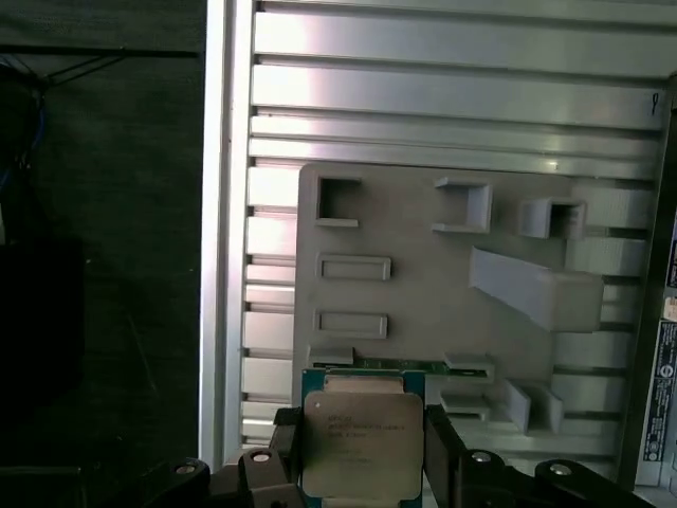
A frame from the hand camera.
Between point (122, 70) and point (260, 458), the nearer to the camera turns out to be point (260, 458).
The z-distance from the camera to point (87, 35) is 113.7 centimeters.
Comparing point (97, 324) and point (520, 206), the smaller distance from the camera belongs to point (520, 206).
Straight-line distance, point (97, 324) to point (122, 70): 71.9 centimeters.
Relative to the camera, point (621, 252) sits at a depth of 34.4 centimeters.
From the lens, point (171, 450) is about 124.2 centimeters away.
